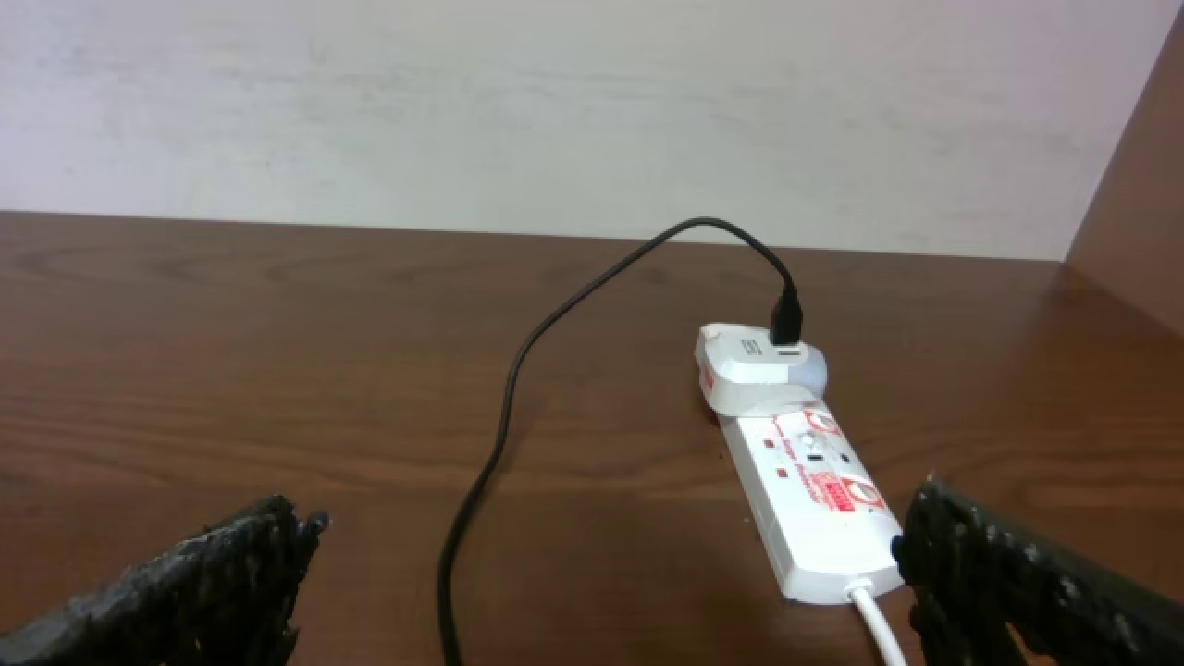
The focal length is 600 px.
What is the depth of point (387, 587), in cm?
26.3
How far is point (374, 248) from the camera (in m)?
0.559
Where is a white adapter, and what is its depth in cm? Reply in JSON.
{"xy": [827, 526], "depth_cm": 27.6}
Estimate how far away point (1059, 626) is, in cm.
6.5
